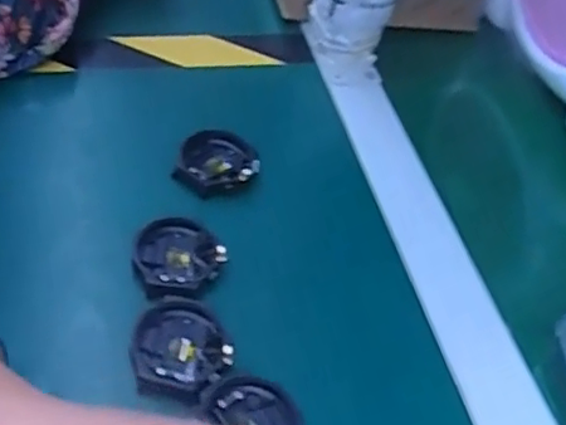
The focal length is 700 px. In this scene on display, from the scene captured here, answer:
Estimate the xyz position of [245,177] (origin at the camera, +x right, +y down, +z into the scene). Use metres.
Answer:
(-0.023, -0.022, 0.437)

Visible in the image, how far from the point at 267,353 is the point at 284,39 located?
0.868ft

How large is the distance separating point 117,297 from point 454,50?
1.310 feet

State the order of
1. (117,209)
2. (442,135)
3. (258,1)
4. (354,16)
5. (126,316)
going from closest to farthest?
(126,316) < (117,209) < (354,16) < (258,1) < (442,135)

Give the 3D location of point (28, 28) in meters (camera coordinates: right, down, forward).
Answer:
(-0.179, -0.130, 0.475)

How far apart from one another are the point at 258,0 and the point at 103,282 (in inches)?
11.90

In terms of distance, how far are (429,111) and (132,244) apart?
381 mm

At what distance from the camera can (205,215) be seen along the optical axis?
0.42 metres

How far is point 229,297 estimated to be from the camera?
39.3 centimetres

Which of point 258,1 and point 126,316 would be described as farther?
point 258,1

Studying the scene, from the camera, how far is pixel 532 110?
599 mm

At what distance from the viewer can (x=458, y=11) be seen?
0.60m

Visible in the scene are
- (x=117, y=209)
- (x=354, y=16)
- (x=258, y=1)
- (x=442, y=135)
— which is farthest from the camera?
(x=442, y=135)

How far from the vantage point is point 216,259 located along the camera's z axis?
39.3 cm

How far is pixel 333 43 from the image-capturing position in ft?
1.73

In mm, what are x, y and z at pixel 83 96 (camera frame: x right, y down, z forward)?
(-139, -81, 476)

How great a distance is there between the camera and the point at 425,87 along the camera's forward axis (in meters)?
0.66

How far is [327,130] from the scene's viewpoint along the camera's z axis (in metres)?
0.54

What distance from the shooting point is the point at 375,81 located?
21.07 inches

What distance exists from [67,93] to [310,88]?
181 millimetres

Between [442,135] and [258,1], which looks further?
[442,135]

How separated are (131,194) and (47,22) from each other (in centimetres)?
15.4

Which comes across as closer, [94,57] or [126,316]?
[126,316]
